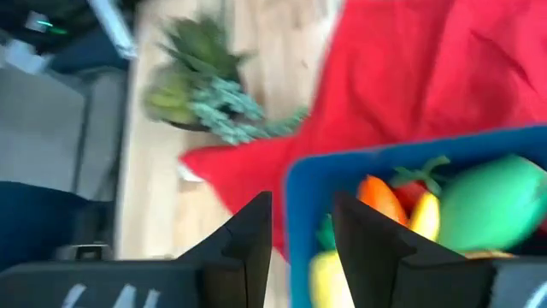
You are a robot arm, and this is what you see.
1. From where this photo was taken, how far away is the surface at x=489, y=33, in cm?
23.6 cm
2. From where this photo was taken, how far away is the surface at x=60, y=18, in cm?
54.1 cm
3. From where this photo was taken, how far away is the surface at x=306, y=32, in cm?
32.2 cm
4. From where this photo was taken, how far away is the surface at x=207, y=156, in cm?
31.2 cm
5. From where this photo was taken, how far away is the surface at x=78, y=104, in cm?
186.0 cm
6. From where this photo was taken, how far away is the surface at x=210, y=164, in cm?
30.8 cm
